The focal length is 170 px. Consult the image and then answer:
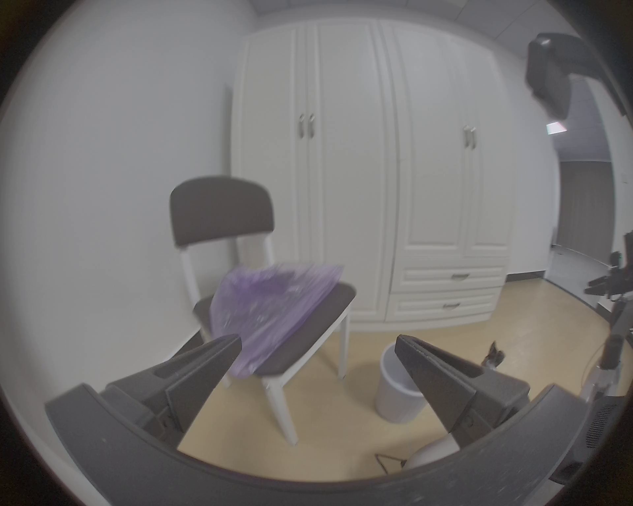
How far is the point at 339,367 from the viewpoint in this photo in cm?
61.7

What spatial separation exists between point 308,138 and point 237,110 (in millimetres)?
429

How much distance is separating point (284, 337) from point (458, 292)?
0.975 metres

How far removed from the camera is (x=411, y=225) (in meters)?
0.719

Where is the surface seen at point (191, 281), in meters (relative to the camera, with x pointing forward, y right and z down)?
(0.445, -0.379, 0.084)

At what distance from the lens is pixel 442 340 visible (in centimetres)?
74.5

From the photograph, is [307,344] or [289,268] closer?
[307,344]

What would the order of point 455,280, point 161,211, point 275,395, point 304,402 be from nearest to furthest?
point 275,395 → point 304,402 → point 161,211 → point 455,280

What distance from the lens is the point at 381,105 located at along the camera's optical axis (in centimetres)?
58.2

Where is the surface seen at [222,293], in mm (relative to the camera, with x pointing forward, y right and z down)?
(336, -203, 85)

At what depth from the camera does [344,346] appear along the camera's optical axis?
22.74 inches

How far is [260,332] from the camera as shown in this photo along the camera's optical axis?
0.950ft

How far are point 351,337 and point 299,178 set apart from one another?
0.865 m

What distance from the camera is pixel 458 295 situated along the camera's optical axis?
77.0 centimetres

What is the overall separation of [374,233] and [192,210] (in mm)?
707

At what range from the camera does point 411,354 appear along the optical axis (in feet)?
0.242

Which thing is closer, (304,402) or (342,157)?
(304,402)

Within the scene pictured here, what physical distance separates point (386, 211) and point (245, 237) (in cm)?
70.3

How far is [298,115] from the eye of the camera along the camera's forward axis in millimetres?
648

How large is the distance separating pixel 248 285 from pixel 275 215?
0.409 m

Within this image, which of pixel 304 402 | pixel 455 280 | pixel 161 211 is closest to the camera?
pixel 304 402

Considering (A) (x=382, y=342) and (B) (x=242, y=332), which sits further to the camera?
(A) (x=382, y=342)

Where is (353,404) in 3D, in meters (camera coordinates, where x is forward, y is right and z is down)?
(0.504, 0.143, 0.568)
